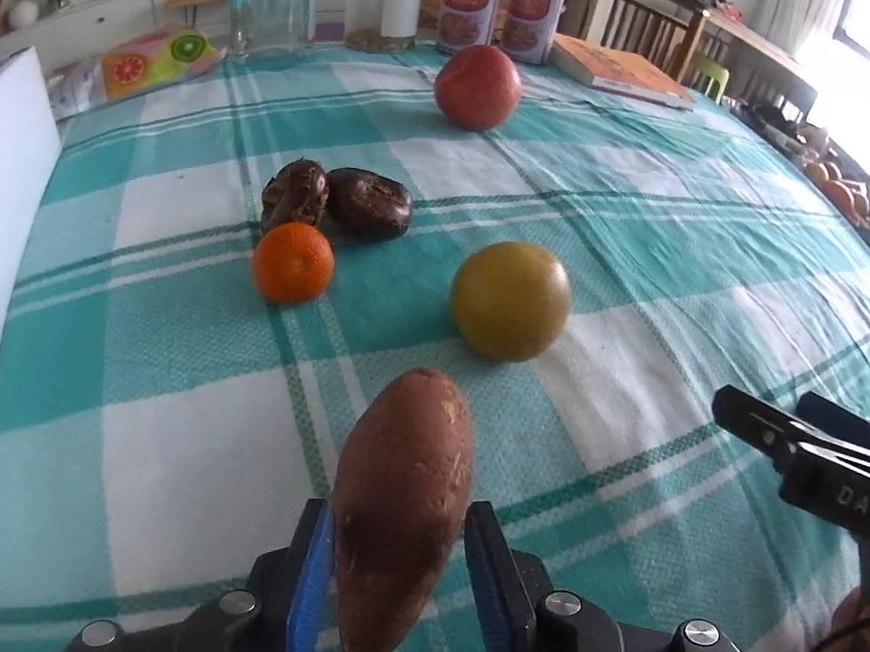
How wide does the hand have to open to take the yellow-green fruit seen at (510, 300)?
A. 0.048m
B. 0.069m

A

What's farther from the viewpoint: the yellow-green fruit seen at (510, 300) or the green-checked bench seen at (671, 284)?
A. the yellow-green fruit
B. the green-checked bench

B

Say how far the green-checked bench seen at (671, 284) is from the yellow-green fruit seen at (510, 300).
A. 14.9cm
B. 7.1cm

A

